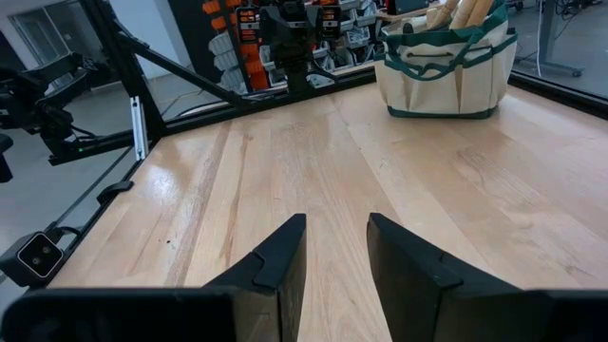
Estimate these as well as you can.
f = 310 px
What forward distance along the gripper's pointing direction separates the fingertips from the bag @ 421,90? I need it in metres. Roughly 0.352 metres ahead of the tips.
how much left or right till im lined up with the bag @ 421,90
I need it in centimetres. It's 15.3 centimetres right.
